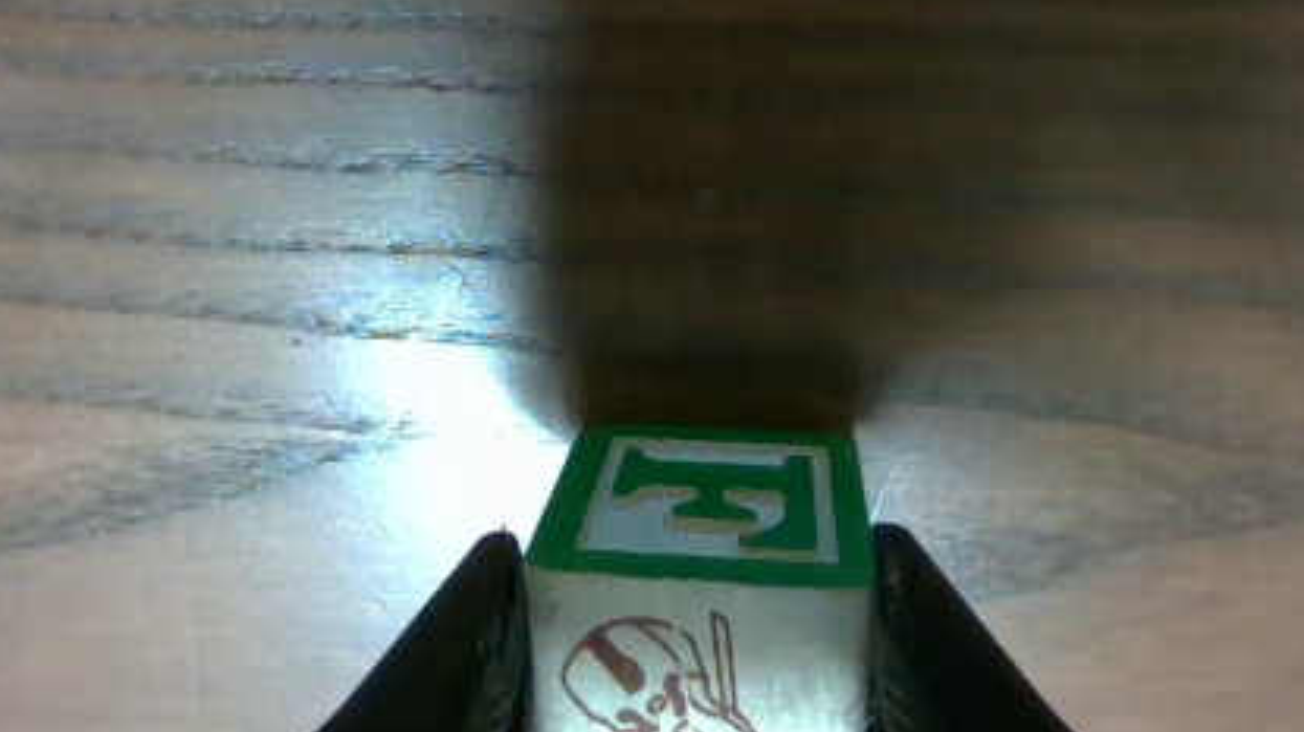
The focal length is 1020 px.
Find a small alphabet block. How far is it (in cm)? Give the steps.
Pixel: (699, 554)
Edges: (532, 622), (868, 622)
Size in the image = 868 - 532 = 336 px
True size ~ 2.7 cm
Depth = focal length * true size / size in the image = 1020 * 2.7 / 336 = 8.2 cm
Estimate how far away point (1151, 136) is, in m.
0.10
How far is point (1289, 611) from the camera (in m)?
0.12
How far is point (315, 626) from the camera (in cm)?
12.3
